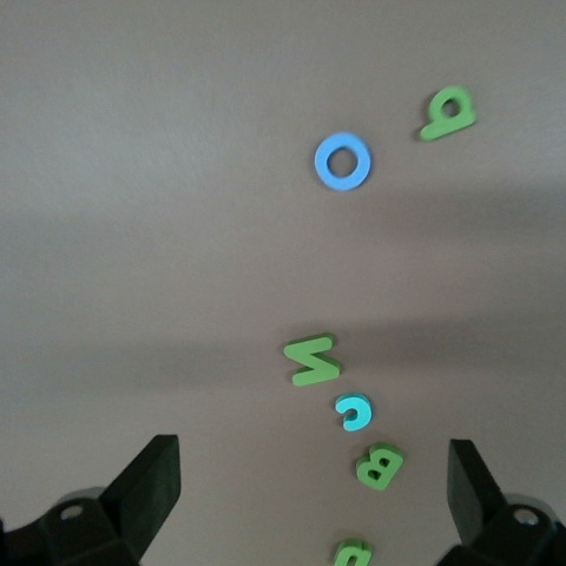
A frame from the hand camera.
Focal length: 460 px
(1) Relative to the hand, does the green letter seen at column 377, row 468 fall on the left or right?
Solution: Right
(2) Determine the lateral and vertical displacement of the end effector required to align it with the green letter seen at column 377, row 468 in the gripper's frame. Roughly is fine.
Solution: Right: 3 centimeters, then down: 8 centimeters
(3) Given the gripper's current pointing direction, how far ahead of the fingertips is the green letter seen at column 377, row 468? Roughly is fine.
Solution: 15 centimeters
